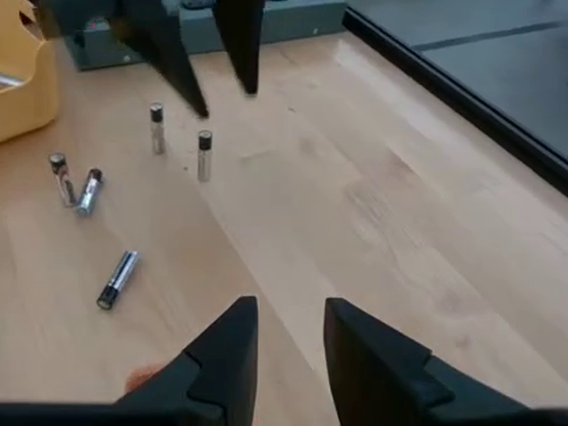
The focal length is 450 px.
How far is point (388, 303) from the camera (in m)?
0.302
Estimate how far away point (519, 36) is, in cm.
269.6
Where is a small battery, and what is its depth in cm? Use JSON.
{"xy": [126, 266], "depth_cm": 29.2}
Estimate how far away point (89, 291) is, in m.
0.286
